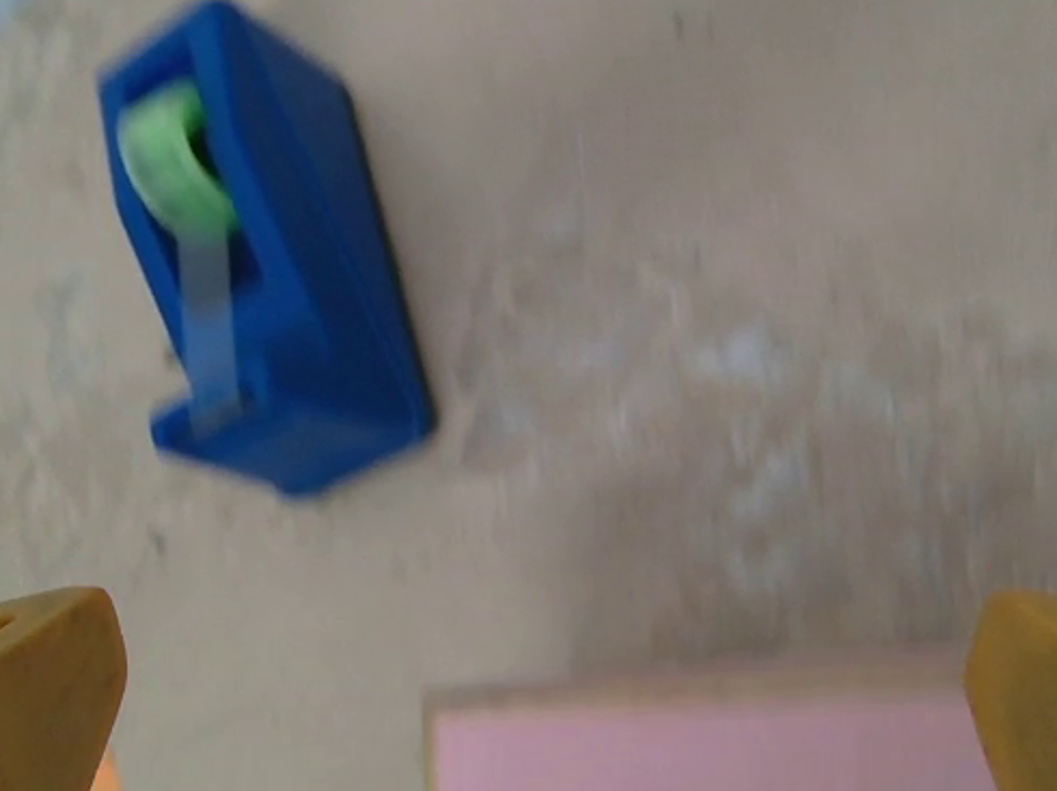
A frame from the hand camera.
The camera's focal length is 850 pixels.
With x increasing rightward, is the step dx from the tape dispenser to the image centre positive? Yes.
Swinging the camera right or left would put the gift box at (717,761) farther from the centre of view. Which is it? Left.
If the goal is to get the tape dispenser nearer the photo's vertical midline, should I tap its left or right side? Left.
